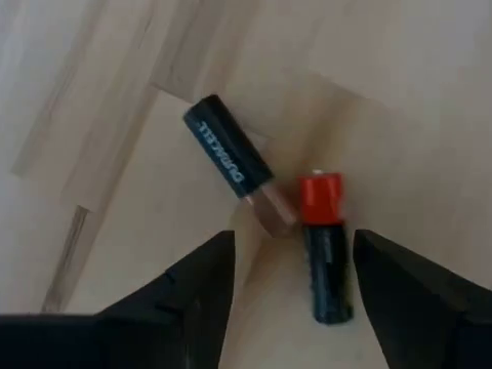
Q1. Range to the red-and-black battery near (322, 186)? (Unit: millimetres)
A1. 102

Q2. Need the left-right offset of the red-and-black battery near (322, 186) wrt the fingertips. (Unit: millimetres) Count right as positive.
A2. +9

